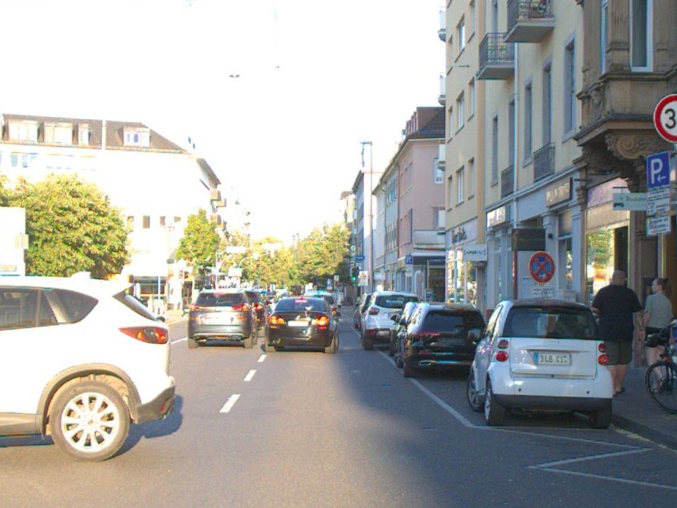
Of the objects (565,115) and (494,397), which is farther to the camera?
(565,115)

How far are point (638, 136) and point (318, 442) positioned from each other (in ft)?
37.3

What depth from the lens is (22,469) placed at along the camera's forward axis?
1061 centimetres

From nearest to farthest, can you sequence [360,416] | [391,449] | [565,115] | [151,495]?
[151,495]
[391,449]
[360,416]
[565,115]

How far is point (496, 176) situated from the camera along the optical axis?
4329 cm

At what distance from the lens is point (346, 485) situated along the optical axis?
32.2 feet

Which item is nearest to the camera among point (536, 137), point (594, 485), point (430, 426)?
point (594, 485)

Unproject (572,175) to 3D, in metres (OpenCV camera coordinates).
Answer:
(5.93, -1.90, 29.98)

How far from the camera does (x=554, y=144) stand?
106 ft

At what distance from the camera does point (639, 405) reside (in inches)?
650

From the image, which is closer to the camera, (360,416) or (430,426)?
(430,426)

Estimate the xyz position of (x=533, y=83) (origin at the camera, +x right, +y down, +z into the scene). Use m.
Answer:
(5.81, -4.85, 35.33)

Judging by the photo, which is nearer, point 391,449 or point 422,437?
point 391,449

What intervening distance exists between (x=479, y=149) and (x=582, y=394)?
3311cm

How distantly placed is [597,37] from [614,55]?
1894mm

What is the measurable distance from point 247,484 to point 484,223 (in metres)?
37.9

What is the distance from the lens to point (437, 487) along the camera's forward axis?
9.86m

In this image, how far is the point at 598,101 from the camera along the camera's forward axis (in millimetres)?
22930

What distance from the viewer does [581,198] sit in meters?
28.5

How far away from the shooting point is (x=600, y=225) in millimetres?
26744

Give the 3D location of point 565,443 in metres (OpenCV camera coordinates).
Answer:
(2.56, 2.04, 13.25)

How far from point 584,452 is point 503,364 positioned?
2.38 metres

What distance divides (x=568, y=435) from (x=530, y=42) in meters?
21.6
